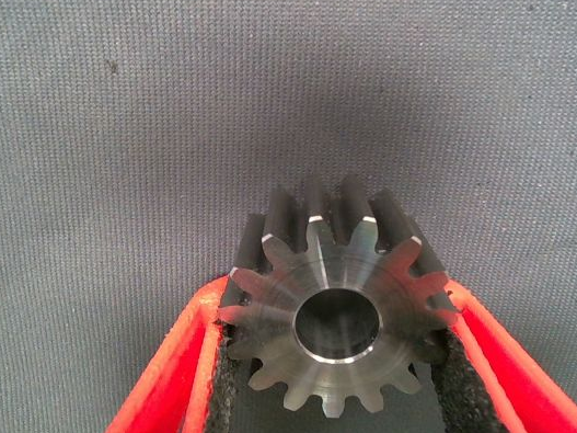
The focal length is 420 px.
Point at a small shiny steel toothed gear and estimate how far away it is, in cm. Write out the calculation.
Pixel: (342, 303)
Opposite edges: (234, 267), (442, 328)
Size in the image = sqrt((442 - 234)^2 + (328 - 267)^2) = 217 px
True size: about 4.0 cm
Distance = focal length * true size / size in the image = 420 * 4.0 / 217 = 7.7 cm
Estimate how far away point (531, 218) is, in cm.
9.3
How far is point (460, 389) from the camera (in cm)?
7.7
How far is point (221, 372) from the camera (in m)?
0.077
